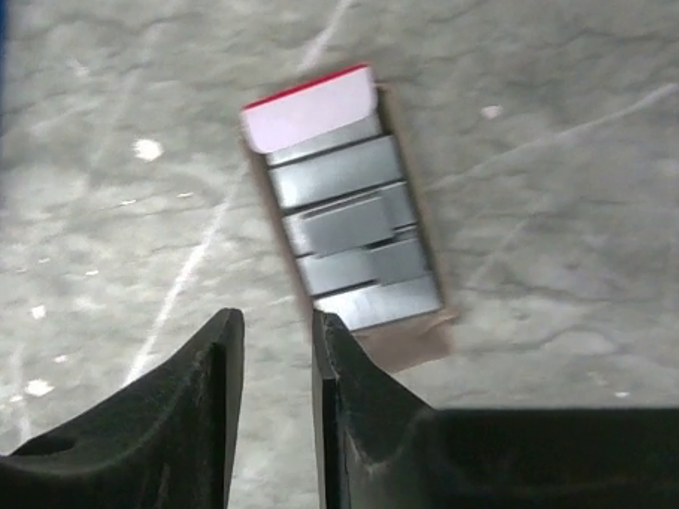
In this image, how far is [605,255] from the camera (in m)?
0.19

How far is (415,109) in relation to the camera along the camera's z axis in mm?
178

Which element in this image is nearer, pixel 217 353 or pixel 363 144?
pixel 217 353

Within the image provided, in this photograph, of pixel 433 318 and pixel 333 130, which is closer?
pixel 333 130

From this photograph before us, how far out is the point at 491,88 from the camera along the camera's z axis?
0.575 feet

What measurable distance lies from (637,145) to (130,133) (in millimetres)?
142

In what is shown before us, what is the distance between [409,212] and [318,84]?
1.69 inches

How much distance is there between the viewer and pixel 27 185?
193mm

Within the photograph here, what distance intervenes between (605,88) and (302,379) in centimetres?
12.2

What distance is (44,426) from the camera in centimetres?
22.2

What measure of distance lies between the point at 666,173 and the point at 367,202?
0.266 feet

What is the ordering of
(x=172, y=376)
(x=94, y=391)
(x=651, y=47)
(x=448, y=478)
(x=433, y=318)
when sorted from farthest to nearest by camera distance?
(x=94, y=391) → (x=433, y=318) → (x=651, y=47) → (x=172, y=376) → (x=448, y=478)

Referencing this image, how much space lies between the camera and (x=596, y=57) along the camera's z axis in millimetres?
171

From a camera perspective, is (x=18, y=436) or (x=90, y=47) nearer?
(x=90, y=47)

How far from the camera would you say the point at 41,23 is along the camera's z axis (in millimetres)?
177

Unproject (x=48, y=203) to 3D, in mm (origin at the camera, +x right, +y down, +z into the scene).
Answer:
(-90, -16, 195)

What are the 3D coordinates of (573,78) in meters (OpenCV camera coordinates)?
(0.061, -0.046, 0.173)

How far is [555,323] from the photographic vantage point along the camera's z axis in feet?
0.64

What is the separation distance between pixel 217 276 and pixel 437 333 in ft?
0.23

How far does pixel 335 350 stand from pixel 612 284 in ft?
0.37

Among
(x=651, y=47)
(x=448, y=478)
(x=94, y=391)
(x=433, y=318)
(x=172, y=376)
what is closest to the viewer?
(x=448, y=478)

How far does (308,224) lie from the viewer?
0.18 metres

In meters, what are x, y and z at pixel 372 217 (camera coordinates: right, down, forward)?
(0.009, -0.010, 0.181)
